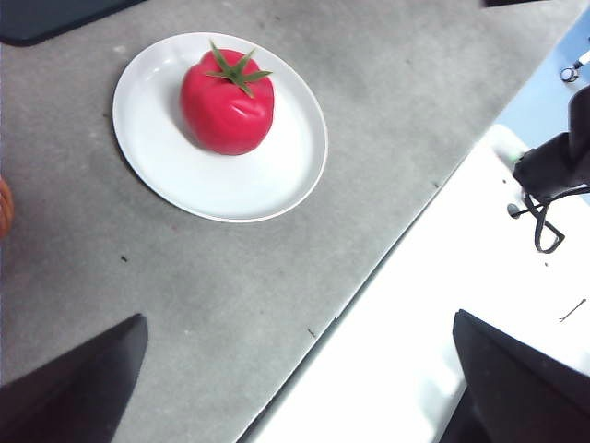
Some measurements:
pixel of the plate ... (x=185, y=176)
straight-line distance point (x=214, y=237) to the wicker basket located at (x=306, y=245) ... Wicker basket not visible.
